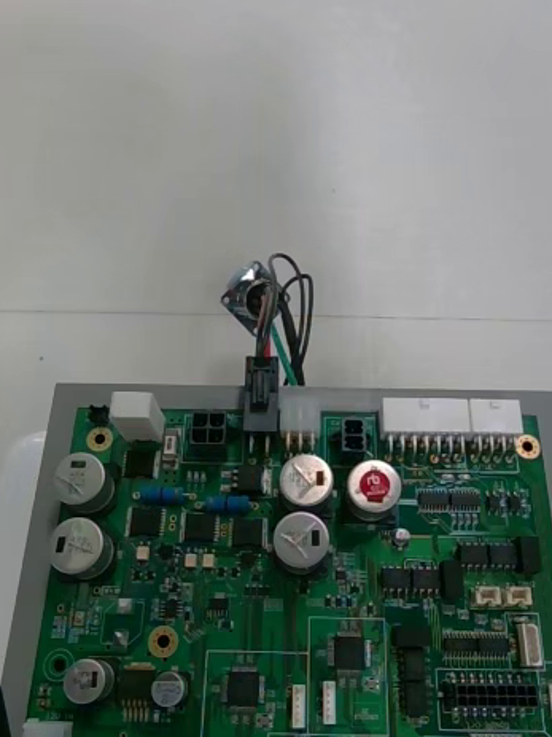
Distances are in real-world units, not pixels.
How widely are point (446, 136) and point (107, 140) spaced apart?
10.52 inches

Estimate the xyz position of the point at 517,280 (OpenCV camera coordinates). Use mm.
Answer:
(167, -60, 430)

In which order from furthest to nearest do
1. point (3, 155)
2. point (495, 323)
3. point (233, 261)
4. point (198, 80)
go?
point (198, 80), point (3, 155), point (233, 261), point (495, 323)

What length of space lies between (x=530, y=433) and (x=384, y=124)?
1.166 ft

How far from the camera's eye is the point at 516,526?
0.212 meters

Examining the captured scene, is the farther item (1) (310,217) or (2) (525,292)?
(1) (310,217)

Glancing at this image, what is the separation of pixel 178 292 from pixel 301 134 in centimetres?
17.4

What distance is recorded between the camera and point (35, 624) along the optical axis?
203mm

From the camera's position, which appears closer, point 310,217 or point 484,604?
point 484,604

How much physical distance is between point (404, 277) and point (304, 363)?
0.097 meters

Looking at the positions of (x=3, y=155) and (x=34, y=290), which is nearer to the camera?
(x=34, y=290)

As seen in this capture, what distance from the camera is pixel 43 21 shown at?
0.581 metres

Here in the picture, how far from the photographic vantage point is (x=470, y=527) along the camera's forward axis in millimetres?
212

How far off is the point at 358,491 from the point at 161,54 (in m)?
0.485

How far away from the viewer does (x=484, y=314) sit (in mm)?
417

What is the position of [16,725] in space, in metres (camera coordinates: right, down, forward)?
(-0.080, 0.110, 0.188)

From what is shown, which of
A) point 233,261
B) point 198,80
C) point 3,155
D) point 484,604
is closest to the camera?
point 484,604

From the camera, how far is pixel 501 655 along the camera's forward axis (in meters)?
0.193

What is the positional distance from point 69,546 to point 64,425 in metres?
0.049

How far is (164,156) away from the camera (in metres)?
0.495

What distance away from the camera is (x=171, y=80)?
53.8 cm

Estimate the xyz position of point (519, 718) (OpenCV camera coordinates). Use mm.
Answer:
(76, 109, 186)

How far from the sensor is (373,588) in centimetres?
20.5
